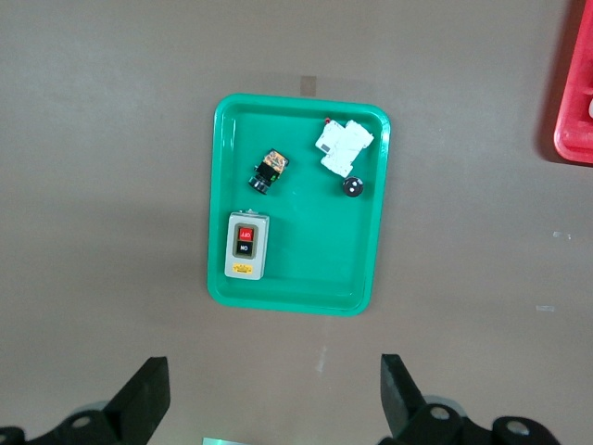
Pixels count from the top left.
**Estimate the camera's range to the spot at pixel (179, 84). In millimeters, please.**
549 millimeters

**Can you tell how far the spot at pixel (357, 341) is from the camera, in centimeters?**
61.9 centimeters

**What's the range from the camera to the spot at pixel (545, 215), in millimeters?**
574 millimeters

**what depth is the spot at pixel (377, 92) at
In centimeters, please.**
54.5 centimeters

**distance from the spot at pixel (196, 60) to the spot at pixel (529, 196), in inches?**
22.1 inches

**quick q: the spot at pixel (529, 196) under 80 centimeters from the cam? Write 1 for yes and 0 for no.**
1

